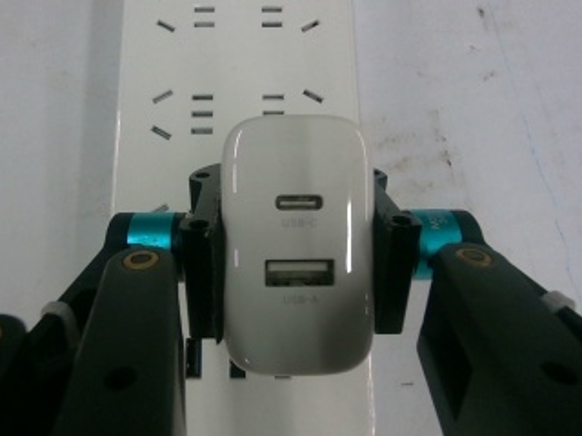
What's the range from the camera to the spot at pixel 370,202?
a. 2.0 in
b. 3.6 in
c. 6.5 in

b

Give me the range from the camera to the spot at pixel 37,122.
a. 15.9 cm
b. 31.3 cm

a

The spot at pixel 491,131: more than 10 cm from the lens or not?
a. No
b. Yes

b

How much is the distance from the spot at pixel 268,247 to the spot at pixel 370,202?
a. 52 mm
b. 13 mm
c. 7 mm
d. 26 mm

d

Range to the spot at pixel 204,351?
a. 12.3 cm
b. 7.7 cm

a

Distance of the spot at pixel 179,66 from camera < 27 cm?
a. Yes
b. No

a

